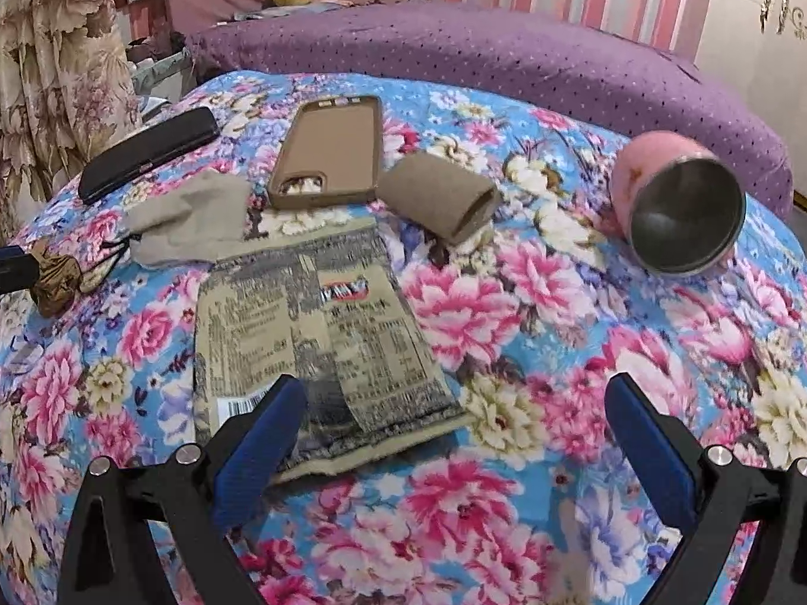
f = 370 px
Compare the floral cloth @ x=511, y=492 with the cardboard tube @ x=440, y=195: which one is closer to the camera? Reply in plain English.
Looks like the floral cloth.
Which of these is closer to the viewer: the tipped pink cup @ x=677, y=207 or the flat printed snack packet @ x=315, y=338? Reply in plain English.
The flat printed snack packet is nearer.
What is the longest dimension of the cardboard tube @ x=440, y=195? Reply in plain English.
6.1 centimeters or so.
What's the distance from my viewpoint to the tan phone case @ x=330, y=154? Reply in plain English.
The camera is 24.6 centimeters from the tan phone case @ x=330, y=154.
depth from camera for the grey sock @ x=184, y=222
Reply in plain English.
Somewhere near 17.0 centimeters.
